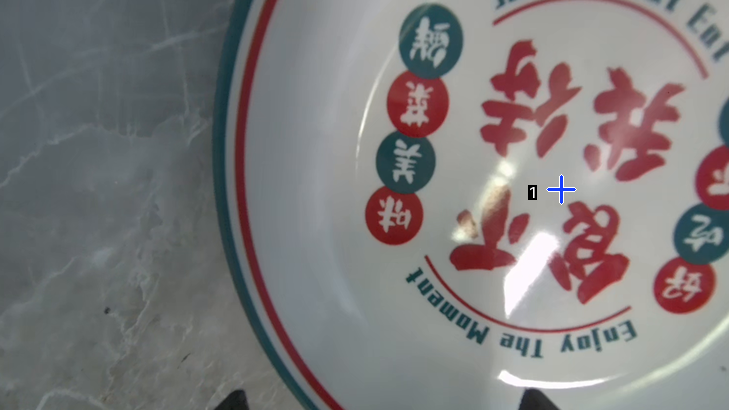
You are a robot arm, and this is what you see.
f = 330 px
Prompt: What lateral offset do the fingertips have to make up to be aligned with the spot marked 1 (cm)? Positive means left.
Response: -5.6

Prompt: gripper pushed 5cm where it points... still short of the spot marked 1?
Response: No

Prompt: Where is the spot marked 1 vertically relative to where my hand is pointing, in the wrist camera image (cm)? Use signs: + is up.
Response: +4.9

